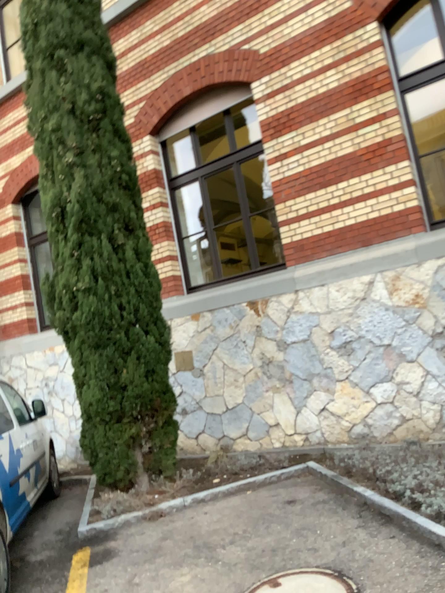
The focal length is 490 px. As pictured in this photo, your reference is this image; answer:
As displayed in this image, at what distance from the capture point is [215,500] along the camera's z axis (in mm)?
4652

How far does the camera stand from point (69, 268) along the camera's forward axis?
4.98m

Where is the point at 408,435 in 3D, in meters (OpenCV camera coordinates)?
(1.71, 1.33, 4.45)

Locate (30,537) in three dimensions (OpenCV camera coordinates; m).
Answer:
(-1.74, 2.25, 4.44)

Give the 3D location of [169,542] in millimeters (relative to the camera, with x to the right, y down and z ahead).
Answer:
(-417, 2014, 3891)

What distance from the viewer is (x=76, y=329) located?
4.94 meters

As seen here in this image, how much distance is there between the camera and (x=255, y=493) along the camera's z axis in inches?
183

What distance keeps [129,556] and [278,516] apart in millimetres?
1208

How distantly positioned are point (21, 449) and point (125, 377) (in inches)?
45.5

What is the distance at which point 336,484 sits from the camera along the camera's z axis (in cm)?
436

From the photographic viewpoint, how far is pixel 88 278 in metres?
4.98

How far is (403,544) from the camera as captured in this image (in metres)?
3.05

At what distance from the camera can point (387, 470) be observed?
3762mm

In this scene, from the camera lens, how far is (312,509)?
12.9 ft
